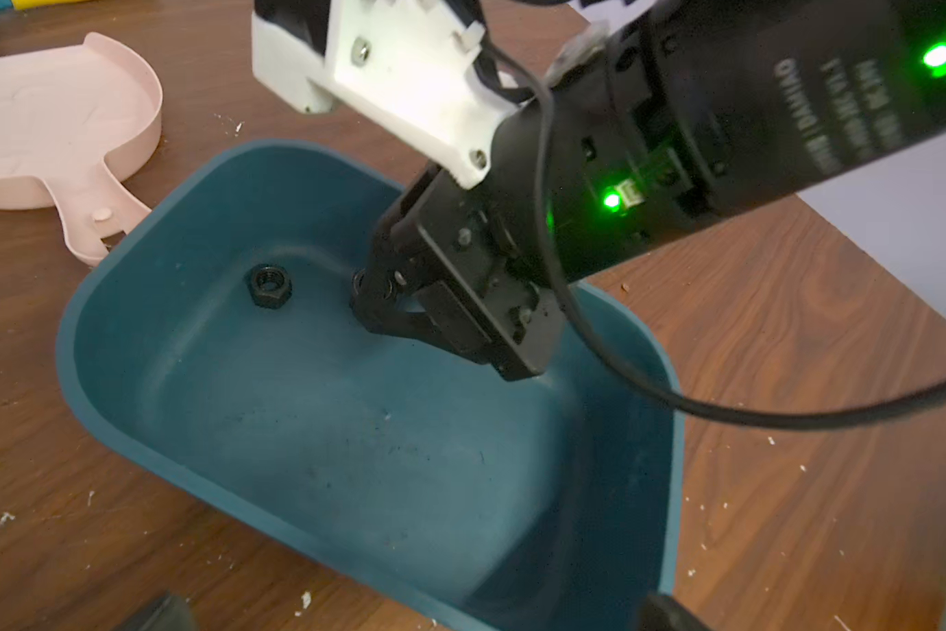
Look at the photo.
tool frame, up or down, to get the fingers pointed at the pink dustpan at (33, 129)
up
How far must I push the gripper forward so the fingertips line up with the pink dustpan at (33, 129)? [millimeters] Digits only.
240
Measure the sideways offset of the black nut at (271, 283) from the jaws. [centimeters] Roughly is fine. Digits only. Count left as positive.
8
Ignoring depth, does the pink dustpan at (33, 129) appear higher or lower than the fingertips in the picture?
higher
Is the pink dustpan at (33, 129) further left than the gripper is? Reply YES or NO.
YES
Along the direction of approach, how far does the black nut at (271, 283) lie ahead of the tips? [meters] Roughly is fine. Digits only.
0.18
